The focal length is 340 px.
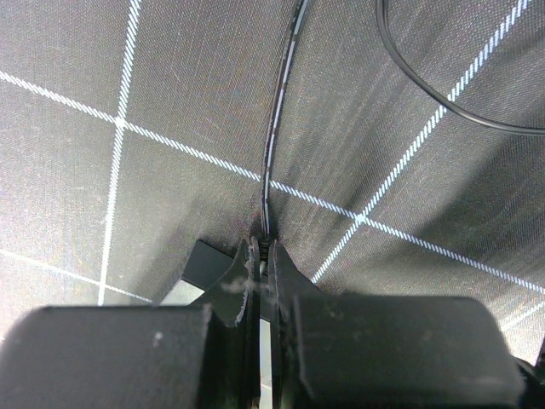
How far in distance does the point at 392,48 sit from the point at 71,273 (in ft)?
0.64

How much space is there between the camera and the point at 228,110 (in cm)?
12.0

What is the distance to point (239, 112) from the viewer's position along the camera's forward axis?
120 millimetres

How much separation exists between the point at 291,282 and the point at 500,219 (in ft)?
0.32

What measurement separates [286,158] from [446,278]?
0.318ft

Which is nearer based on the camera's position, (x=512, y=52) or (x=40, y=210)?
(x=512, y=52)

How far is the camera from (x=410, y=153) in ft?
0.40

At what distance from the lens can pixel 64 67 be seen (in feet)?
0.38

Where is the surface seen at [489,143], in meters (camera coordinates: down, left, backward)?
(-0.022, -0.075, -0.115)

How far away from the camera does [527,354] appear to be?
7.27 inches

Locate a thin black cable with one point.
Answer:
[273,129]

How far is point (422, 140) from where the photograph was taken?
0.12 metres

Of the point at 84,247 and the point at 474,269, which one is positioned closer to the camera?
the point at 474,269

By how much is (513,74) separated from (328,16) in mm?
60

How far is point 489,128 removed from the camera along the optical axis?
0.368 feet

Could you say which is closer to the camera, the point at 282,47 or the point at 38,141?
the point at 282,47

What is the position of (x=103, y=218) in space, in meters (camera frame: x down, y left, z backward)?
(0.006, 0.081, -0.159)

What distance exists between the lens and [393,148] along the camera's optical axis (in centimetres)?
12.1
